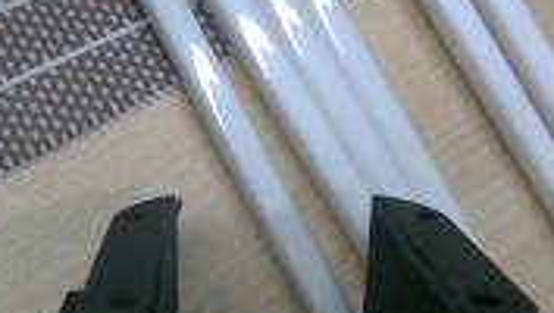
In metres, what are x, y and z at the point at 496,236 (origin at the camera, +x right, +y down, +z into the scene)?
(0.039, 0.015, 0.126)

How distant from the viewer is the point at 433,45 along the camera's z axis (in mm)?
132

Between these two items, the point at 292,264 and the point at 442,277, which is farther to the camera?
the point at 292,264

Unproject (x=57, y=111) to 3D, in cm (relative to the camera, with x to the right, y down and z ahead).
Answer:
(-3.7, -0.8, 11.4)

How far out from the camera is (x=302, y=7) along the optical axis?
124mm

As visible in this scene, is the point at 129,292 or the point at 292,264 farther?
the point at 292,264

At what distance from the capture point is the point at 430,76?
0.130 metres

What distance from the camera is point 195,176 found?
11.7 cm

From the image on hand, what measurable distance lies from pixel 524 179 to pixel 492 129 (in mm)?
11

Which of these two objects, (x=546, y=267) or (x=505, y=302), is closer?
(x=505, y=302)

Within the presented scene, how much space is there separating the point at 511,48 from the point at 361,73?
0.030 m

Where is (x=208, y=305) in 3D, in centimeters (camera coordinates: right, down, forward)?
(-1.2, 2.5, 11.1)

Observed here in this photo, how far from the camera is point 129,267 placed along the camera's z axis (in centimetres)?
7.5

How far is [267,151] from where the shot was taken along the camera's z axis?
119mm

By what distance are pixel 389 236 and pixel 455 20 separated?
5.9 cm

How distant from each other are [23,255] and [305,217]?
0.158 feet

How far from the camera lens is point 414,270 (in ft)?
0.260

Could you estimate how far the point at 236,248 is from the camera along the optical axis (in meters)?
0.115

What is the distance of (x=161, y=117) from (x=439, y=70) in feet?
0.173

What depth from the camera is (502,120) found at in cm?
12.9

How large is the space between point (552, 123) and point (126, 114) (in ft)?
0.254
